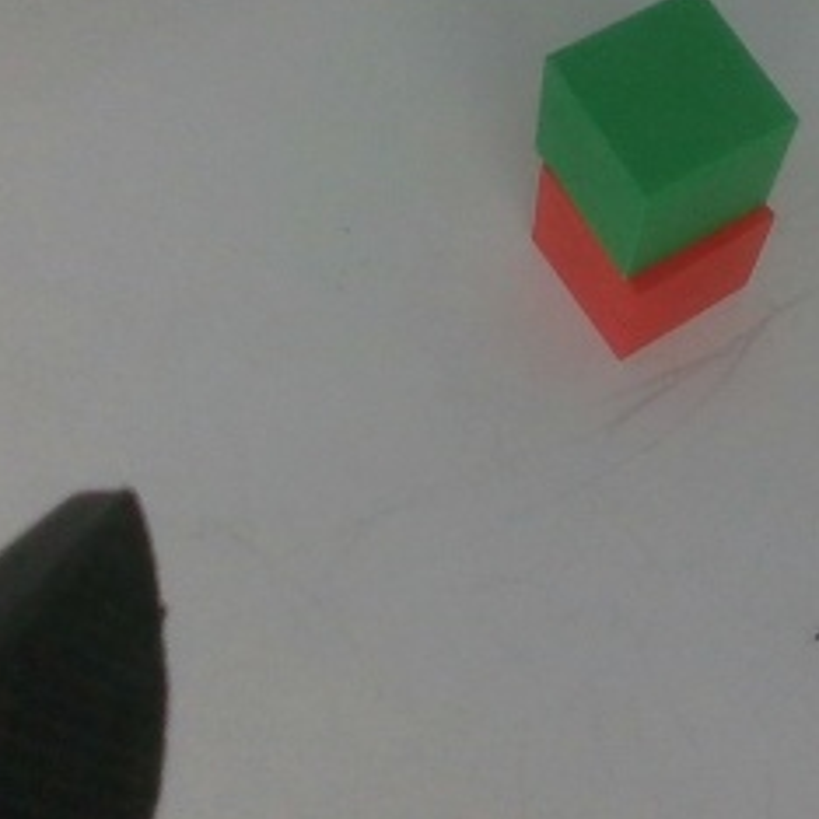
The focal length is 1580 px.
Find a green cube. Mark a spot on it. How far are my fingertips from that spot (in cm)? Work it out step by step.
Where the fingertips would meet: at (669, 581), depth ≈ 11.9 cm
Green cube: at (666, 120), depth ≈ 40.9 cm
Ahead = object depth - fingertip depth = 40.9 - 11.9 = 29.0 cm
Right of the fingertips ≈ 0.9 cm
Down from the fingertips ≈ -4.9 cm
Total distance = √(ahead² + right² + down²) = √(29.0² + 0.9² + (-4.9)²) = 29.4 cm
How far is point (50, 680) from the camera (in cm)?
9.7
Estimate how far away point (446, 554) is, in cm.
46.1
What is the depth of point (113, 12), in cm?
54.5
